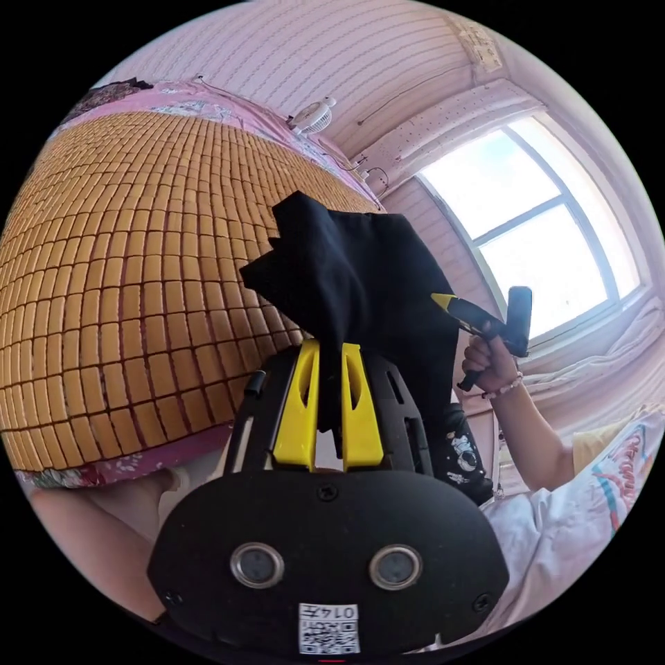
Question: Tell me the distance between the camera and the spot at (357, 460). Use a full sentence.
Answer: The photo places the spot at (357, 460) at a depth of 5.9 centimetres.

Question: Estimate depth: the spot at (367, 439). Use a full sentence.
Answer: In this image, the depth of the spot at (367, 439) is roughly 6.6 centimetres.

Question: how far between the spot at (357, 460) and the spot at (382, 500)
Use a full sentence.
Answer: As the crow flies, the spot at (357, 460) to the spot at (382, 500) is 1.8 centimetres.

Question: distance from camera to the spot at (361, 431)? Use a full sentence.
Answer: The photo places the spot at (361, 431) at a depth of 6.9 centimetres.

Question: From this vantage point, how far off is the spot at (235, 480)? Use a full sentence.
Answer: Looking through the camera, the spot at (235, 480) is about 4.5 centimetres away.

Question: How far does the spot at (365, 494) lie from the point of view of this shot? Use a full sentence.
Answer: The camera is separated from the spot at (365, 494) by 4.4 centimetres.

Question: please estimate depth for the spot at (241, 495)
Use a full sentence.
Answer: From the lens, the spot at (241, 495) is about 4.1 centimetres away.

Question: Estimate how far from the lens the spot at (382, 500) is. Use a full sentence.
Answer: The estimated depth of the spot at (382, 500) from the camera is 4.2 centimetres.

